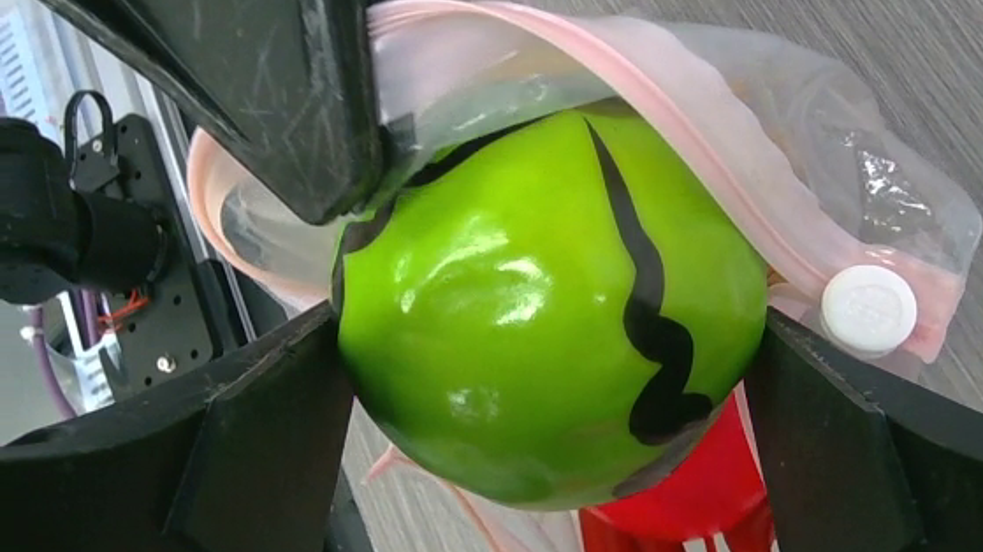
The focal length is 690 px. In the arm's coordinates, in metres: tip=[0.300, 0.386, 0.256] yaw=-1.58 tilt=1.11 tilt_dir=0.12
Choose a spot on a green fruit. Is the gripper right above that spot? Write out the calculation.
Green fruit: at (533, 301)
Where the gripper would land: (552, 318)
Gap right in the picture ~ 0.012 m (measured parallel to the ground, though from here the point appears left of the landing spot)
Gap up in the picture ~ -0.003 m
Picture right, in the arm's axes = (cos(yaw), sin(yaw)) = (cos(-1.58), sin(-1.58)) = (-0.009, -1.000)
Picture up, in the arm's axes = (-sin(yaw), cos(yaw)) = (1.000, -0.009)
Move = gap right * picture right + gap up * picture up = 0.012 * (-0.009, -1.000) + (-0.003) * (1.000, -0.009) = (-0.003, -0.012) m
Goal = tip + move = (0.300, 0.386) + (-0.003, -0.012) = (0.297, 0.374) m
Distance to move = sqrt((-0.003)**2 + (-0.012)**2) = 0.012 m
Lined up (within 0.02 m)? 0.012 < 0.02, so yes
